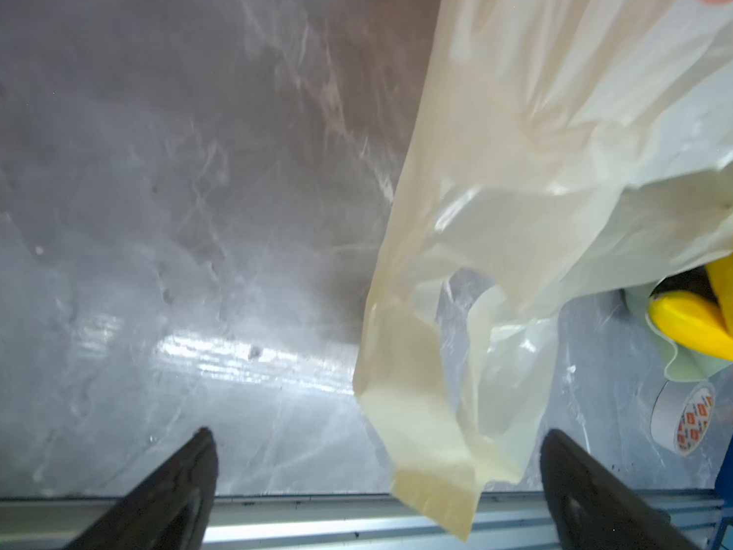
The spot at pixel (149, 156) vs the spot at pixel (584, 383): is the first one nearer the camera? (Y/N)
Y

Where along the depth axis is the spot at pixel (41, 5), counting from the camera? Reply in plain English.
The scene depth at the spot at pixel (41, 5) is 138 mm.

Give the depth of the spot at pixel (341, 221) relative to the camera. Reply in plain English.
The scene depth at the spot at pixel (341, 221) is 204 mm.

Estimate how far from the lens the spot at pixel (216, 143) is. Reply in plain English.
The camera is separated from the spot at pixel (216, 143) by 171 mm.

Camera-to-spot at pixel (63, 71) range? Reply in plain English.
The camera is separated from the spot at pixel (63, 71) by 145 mm.

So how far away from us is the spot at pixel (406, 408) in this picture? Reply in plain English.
The range from the camera to the spot at pixel (406, 408) is 143 mm.

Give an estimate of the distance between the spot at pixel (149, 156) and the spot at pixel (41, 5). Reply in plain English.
The distance from the spot at pixel (149, 156) to the spot at pixel (41, 5) is 63 mm.

